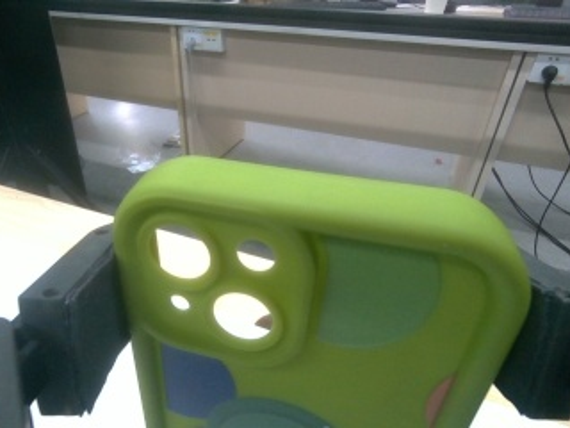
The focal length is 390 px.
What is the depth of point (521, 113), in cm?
120.2
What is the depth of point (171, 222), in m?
0.074
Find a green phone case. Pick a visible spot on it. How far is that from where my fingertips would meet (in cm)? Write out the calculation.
Where the fingertips would meet: pixel (281, 237), depth ≈ 11.2 cm
Green phone case: pixel (333, 316), depth ≈ 7.5 cm
Ahead = object depth - fingertip depth = 7.5 - 11.2 = -3.7 cm
Right of the fingertips ≈ 0.7 cm
Down from the fingertips ≈ 1.3 cm
Straight-line distance = √(ahead² + right² + down²) = √((-3.7)² + 0.7² + 1.3²) = 4.0 cm
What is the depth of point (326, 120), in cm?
149.9
